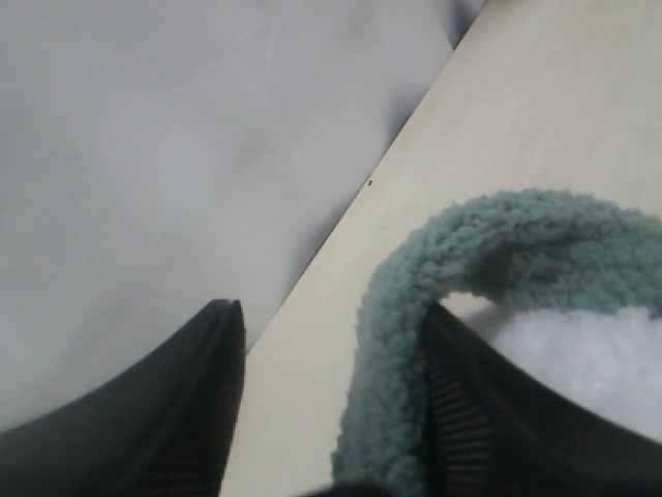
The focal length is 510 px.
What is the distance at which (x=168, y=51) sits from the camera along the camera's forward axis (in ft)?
1.21

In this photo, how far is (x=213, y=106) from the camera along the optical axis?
1.312 feet

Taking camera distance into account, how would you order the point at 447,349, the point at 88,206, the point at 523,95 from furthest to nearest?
the point at 523,95
the point at 88,206
the point at 447,349

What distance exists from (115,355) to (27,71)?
0.640 feet

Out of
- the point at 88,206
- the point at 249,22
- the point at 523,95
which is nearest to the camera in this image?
the point at 88,206

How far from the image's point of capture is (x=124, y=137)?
35.3 cm

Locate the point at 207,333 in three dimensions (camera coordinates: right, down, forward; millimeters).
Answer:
(-23, 20, 95)

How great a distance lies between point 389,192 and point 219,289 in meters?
0.18

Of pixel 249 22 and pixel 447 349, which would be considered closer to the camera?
pixel 447 349

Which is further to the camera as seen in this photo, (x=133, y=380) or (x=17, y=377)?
(x=17, y=377)

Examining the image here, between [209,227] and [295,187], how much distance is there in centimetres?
9.5

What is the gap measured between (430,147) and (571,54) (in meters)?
0.15

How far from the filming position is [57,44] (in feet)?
1.04

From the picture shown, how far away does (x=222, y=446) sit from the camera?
0.351 feet

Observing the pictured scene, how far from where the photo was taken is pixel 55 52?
12.52 inches

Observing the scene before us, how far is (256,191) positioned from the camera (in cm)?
43.6

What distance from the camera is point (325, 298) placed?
17.08 inches

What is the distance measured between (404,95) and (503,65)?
10.5 cm

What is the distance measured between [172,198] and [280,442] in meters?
0.19

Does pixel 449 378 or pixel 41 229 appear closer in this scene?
pixel 449 378

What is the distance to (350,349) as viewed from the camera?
383 mm

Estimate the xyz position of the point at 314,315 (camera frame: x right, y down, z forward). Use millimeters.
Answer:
(-12, 75, 426)

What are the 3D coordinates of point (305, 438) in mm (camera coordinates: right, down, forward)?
(-16, 145, 349)
